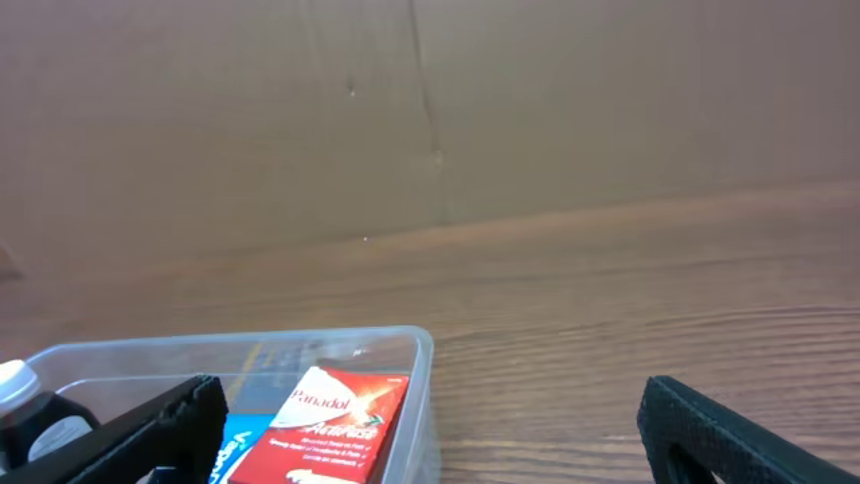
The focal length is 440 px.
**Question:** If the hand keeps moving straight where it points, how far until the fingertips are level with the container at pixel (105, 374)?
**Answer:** I'd say 19.2 centimeters.

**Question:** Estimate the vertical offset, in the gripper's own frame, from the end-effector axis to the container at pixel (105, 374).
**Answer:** The gripper should go 16.6 centimeters down.

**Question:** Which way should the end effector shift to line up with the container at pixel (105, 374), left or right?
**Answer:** Going by the photo, left.

